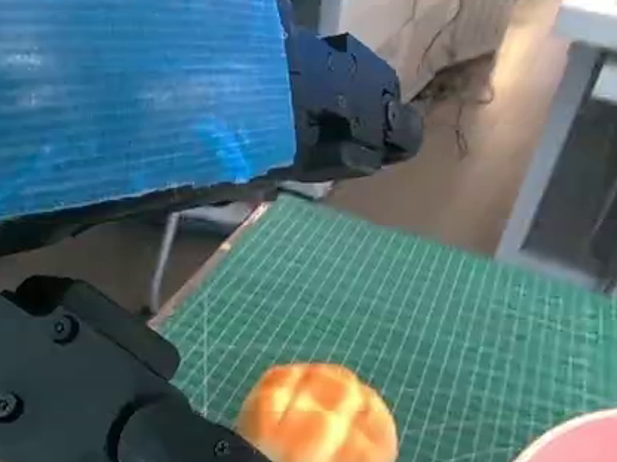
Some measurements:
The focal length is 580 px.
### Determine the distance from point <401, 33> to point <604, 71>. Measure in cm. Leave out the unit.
107.1

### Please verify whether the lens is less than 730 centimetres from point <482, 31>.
yep

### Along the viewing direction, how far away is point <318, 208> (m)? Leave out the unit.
0.492

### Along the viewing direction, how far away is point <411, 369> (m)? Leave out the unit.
0.353

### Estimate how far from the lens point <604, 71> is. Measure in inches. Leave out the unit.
40.0

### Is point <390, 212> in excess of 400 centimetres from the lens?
nope

